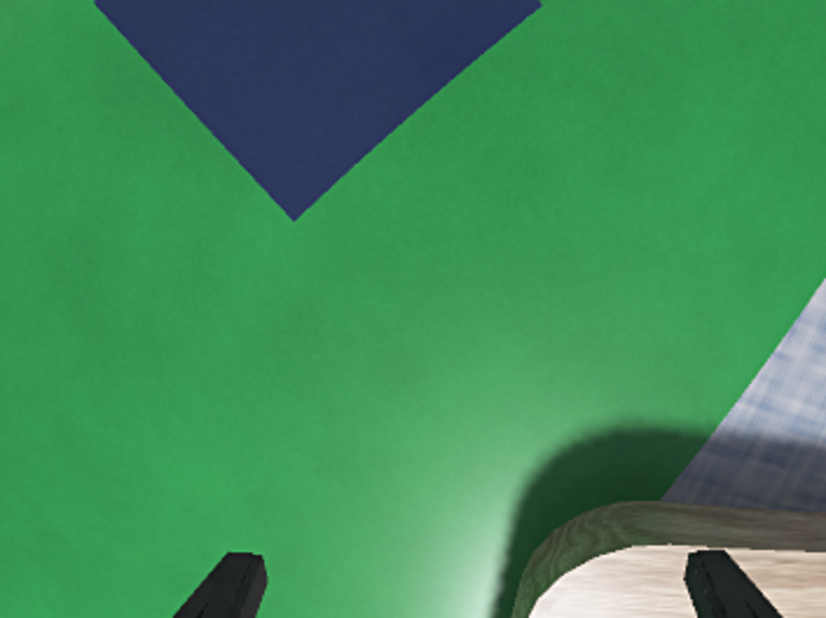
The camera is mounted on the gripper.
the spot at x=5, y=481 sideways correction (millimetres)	left by 155
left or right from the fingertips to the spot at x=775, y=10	right
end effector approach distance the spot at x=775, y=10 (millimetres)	79
